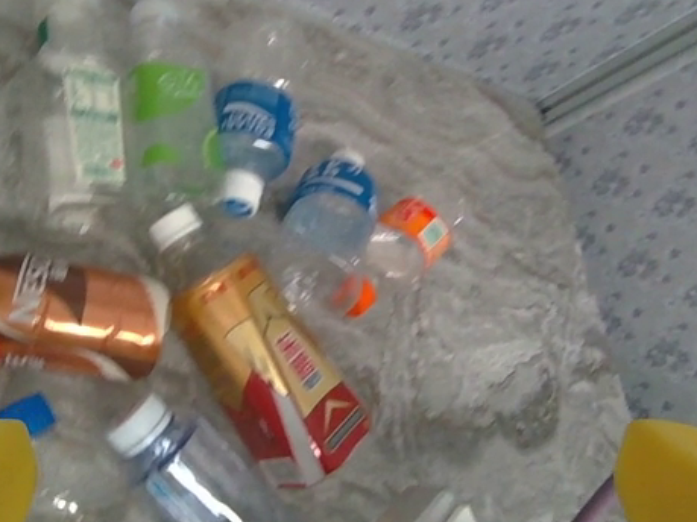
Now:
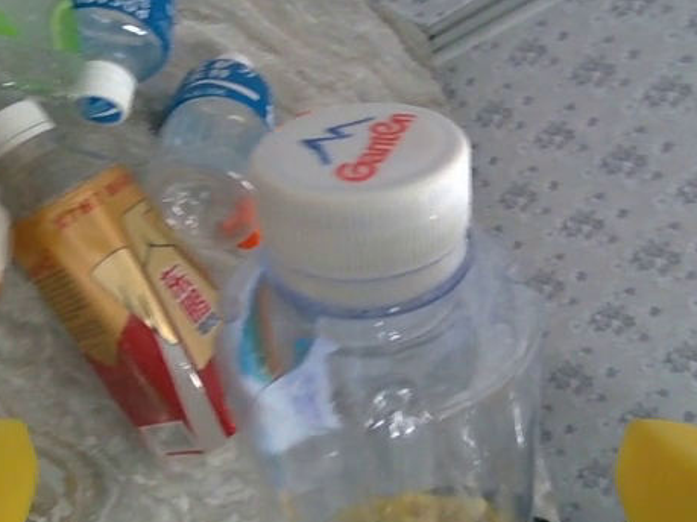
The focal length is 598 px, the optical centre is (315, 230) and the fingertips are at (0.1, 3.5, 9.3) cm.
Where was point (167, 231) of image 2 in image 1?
[283, 305]
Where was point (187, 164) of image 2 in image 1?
[301, 250]
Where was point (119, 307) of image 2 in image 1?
[244, 364]
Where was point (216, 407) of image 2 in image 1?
[317, 449]
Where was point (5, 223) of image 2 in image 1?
[166, 300]
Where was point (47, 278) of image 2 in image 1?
[194, 339]
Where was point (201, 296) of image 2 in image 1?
[308, 358]
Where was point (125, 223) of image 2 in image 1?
[250, 300]
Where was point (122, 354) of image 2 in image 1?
[246, 401]
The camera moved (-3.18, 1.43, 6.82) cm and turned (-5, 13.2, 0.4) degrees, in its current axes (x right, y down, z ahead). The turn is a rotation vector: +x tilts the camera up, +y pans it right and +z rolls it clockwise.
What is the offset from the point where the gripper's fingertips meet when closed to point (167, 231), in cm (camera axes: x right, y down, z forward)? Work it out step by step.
Match in image 1: (283, 305)
Lens distortion: small
Without the rotation = (283, 305) rotated by (5, -13.2, -0.4) degrees = (142, 255)
Shift in x = 142 − 167 = -25 px
Pixels from centre = 142 − 315 = -173 px
Depth = (focal length × move right − pixels from centre × move ahead) ÷ shift = (598 × (-3.18) − (-173) × 6.82) ÷ (-25) = (-1901.64 − (-1179.86)) ÷ (-25) = -721.78 ÷ (-25) = 28.9 cm
Right of the camera = (x − centre x) × depth ÷ focal length = (167 − 315) × 28.9 ÷ 598 = -7.2 cm
Down from the camera = (y − centre y) × depth ÷ focal length = (231 − 230) × 28.9 ÷ 598 = 0.0 cm
Offset = (right, down, depth) − fingertips = (-7.2, 0.0, 28.9) − (0.1, 3.5, 9.3) = (-7.3, -3.5, 19.6) cm
Between the fingers? no
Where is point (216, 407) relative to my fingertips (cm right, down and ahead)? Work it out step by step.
Match in image 1: (317, 449)
Lens distortion: small
Without the rotation = (317, 449) rotated by (5, -13.2, -0.4) degrees = (180, 397)
Shift in x = 180 − 216 = -36 px
Pixels from centre = 180 − 315 = -135 px
Depth = (focal length × move right − pixels from centre × move ahead) ÷ shift = (598 × (-3.18) − (-135) × 6.82) ÷ (-36) = (-1901.64 − (-920.7)) ÷ (-36) = -980.94 ÷ (-36) = 27.2 cm
Right of the camera = (x − centre x) × depth ÷ focal length = (216 − 315) × 27.2 ÷ 598 = -4.5 cm
Down from the camera = (y − centre y) × depth ÷ focal length = (407 − 230) × 27.2 ÷ 598 = 8.1 cm
Offset = (right, down, depth) − fingertips = (-4.5, 8.1, 27.2) − (0.1, 3.5, 9.3) = (-4.6, 4.6, 17.9) cm
Between the fingers? no
